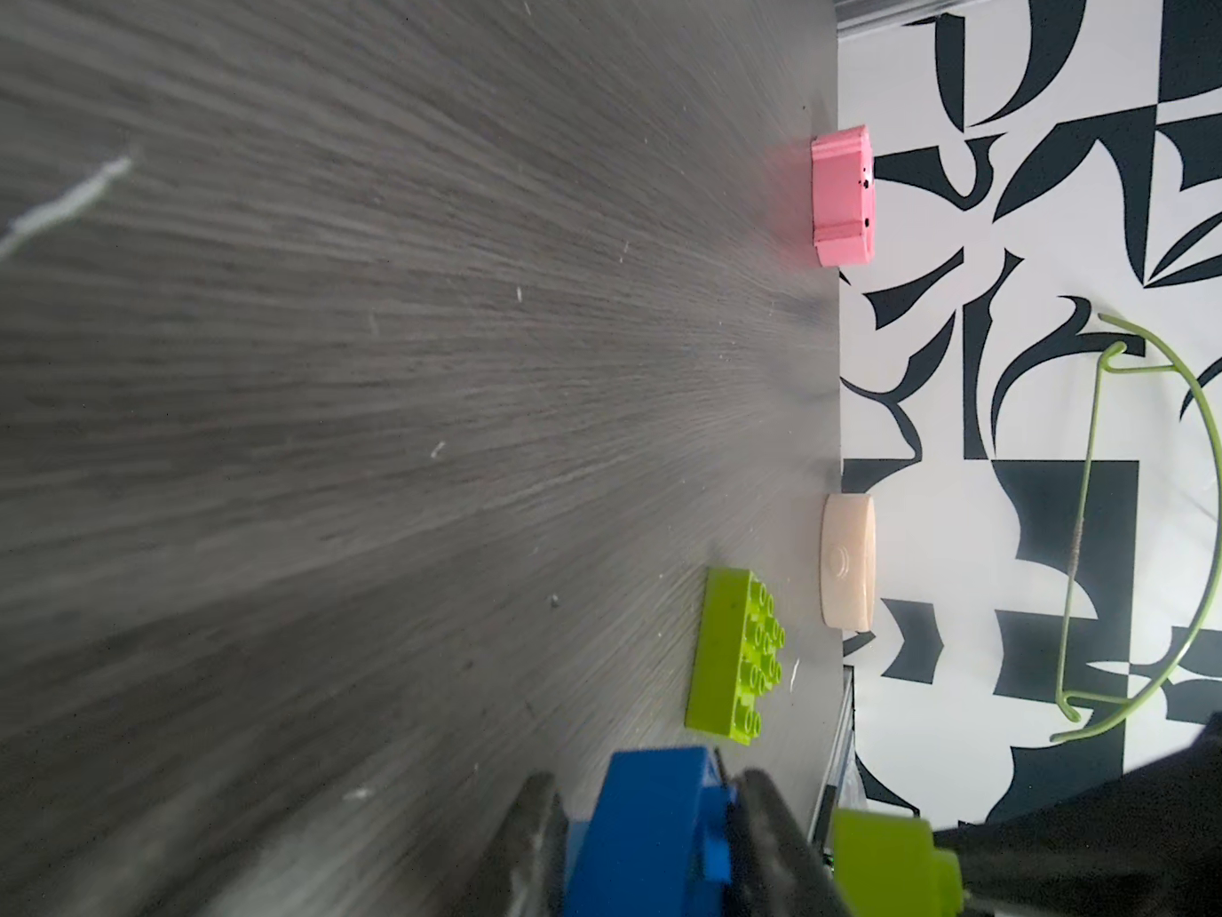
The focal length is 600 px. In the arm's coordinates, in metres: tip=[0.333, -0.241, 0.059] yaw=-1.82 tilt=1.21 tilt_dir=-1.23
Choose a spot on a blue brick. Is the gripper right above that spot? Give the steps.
Blue brick: at (645, 834)
Where the gripper would land: (637, 807)
Offset right in the picture ≈ -0.006 m
Offset up in the picture ≈ -0.001 m
Picture right, in the arm's axes = (cos(yaw), sin(yaw)) = (cos(-1.82), sin(-1.82)) = (-0.247, -0.969)
Picture up, in the arm's axes = (-sin(yaw), cos(yaw)) = (0.969, -0.247)
Move = offset right * picture right + offset up * picture up = -0.006 * (-0.247, -0.969) + (-0.001) * (0.969, -0.247) = (0.001, 0.006) m
Goal = tip + move = (0.333, -0.241) + (0.001, 0.006) = (0.334, -0.235) m
Distance to move = sqrt(0.001^2 + 0.006^2) = 0.006 m
Lined up (within 0.02 m)? 0.006 < 0.02, so yes
